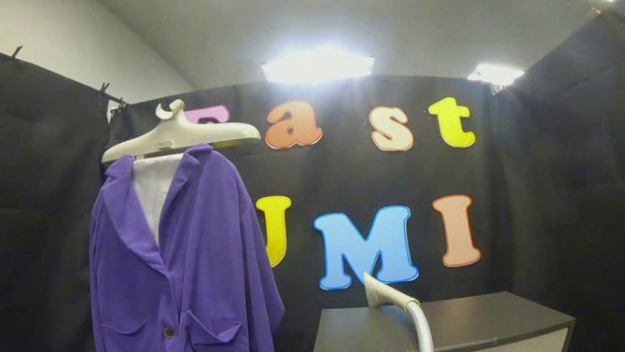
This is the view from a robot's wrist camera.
- I need to know if the jacket at x=186, y=274 is closer than 24 centimeters to the camera. Return a boolean.
- false
- What's the camera depth reading for pixel x=299, y=93 (cm)?
- about 129 centimeters
- Which is more close to camera, pixel x=160, y=94 or pixel x=522, y=336?
- pixel x=522, y=336
- What is the distance between the camera and pixel x=281, y=154 (cm)?
- about 120 centimeters
- Judging from the image, how far is pixel x=299, y=93 from pixel x=330, y=181 (cm)?
- about 47 centimeters
- Give me the depth of pixel x=542, y=159. (Unit: cm)
- about 96 centimeters
- What is the Euclidean distance between pixel x=534, y=130 and the jacket at x=186, y=274 (cm)?
- about 134 centimeters
- distance from camera to pixel x=534, y=130 (cm)?
- about 102 centimeters
